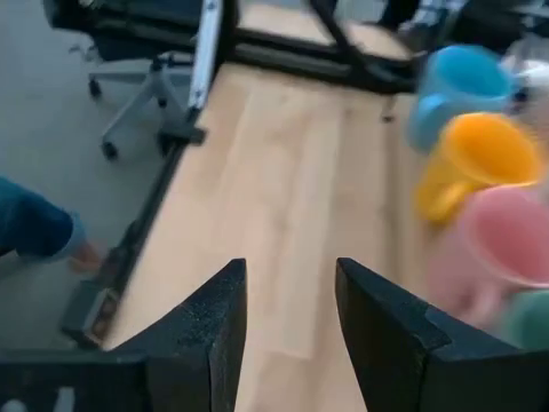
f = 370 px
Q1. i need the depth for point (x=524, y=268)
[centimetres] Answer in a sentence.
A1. From where the picture was taken, point (x=524, y=268) is about 30.7 centimetres away.

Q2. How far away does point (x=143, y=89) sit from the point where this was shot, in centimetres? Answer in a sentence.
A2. In this image, the depth of point (x=143, y=89) is roughly 145.7 centimetres.

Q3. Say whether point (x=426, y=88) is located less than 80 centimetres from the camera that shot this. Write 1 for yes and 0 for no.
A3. 1

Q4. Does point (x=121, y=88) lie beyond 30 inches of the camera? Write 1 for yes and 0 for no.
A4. 1

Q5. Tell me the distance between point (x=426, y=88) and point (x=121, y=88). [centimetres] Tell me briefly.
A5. The 3D distance between point (x=426, y=88) and point (x=121, y=88) comes to 151.2 centimetres.

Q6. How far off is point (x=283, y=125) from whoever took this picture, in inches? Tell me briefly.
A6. Point (x=283, y=125) appears at a camera distance of 20.1 inches.

